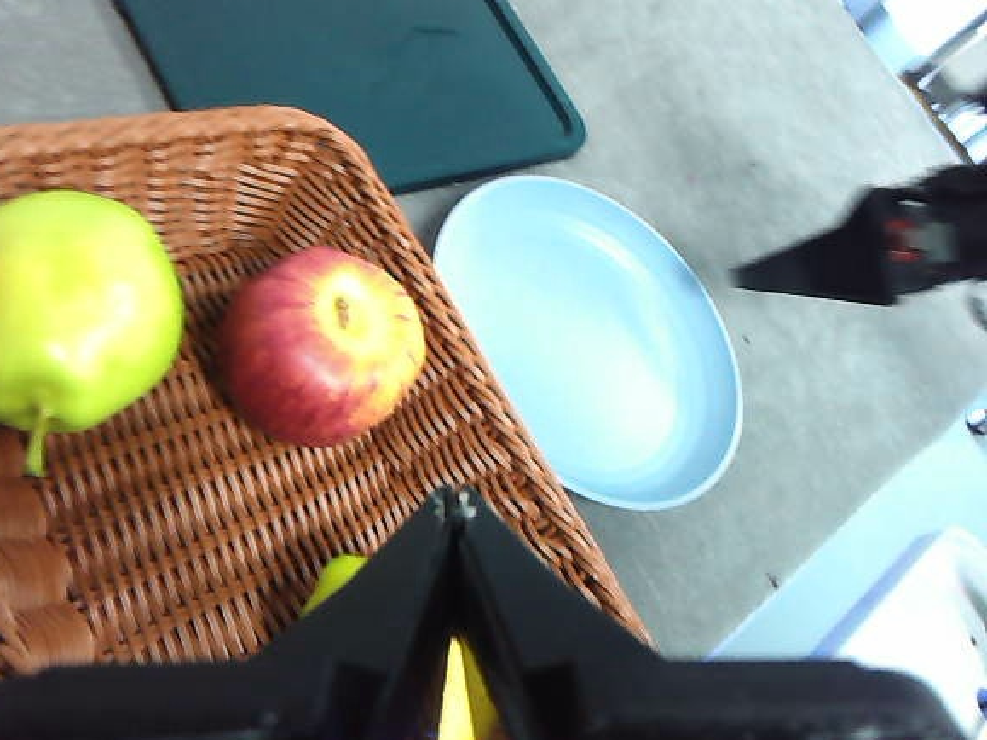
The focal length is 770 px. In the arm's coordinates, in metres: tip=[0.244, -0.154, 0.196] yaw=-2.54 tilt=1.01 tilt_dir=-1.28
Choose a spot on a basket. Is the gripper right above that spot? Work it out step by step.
Basket: at (178, 532)
Where the gripper would land: (222, 694)
Gap right in the image ≈ -0.027 m
Gap up in the image ≈ 0.051 m
Image right, in the arm's axes = (cos(yaw), sin(yaw)) = (cos(-2.54), sin(-2.54)) = (-0.824, -0.566)
Image up, in the arm's axes = (-sin(yaw), cos(yaw)) = (0.566, -0.824)
Move = gap right × image right + gap up × image up = -0.027 × (-0.824, -0.566) + 0.051 × (0.566, -0.824) = (0.051, -0.027) m
Goal = tip + move = (0.244, -0.154) + (0.051, -0.027) = (0.295, -0.181) m
Distance to move = √(0.051² + (-0.027)²) = 0.058 m
Lined up (within 0.02 m)? 0.058 ≥ 0.02, so no
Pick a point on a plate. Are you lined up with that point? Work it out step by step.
Plate: at (599, 329)
Where the gripper would land: (222, 694)
Gap right in the image ≈ 0.185 m
Gap up in the image ≈ 0.211 m
Image right, in the arm's axes = (cos(yaw), sin(yaw)) = (cos(-2.54), sin(-2.54)) = (-0.824, -0.566)
Image up, in the arm's axes = (-sin(yaw), cos(yaw)) = (0.566, -0.824)
Move = gap right × image right + gap up × image up = 0.185 × (-0.824, -0.566) + 0.211 × (0.566, -0.824) = (-0.033, -0.279) m
Goal = tip + move = (0.244, -0.154) + (-0.033, -0.279) = (0.211, -0.433) m
Distance to move = √((-0.033)² + (-0.279)²) = 0.281 m
Lined up (within 0.02 m)? 0.281 ≥ 0.02, so no
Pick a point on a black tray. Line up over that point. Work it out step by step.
Black tray: at (413, 55)
Where the gripper would land: (222, 694)
Gap right in the image ≈ 0.055 m
Gap up in the image ≈ 0.371 m
Image right, in the arm's axes = (cos(yaw), sin(yaw)) = (cos(-2.54), sin(-2.54)) = (-0.824, -0.566)
Image up, in the arm's axes = (-sin(yaw), cos(yaw)) = (0.566, -0.824)
Move = gap right × image right + gap up × image up = 0.055 × (-0.824, -0.566) + 0.371 × (0.566, -0.824) = (0.165, -0.337) m
Goal = tip + move = (0.244, -0.154) + (0.165, -0.337) = (0.409, -0.491) m
Distance to move = √(0.165² + (-0.337)²) = 0.375 m
Lined up already (within 0.02 m)? 0.375 ≥ 0.02, so no
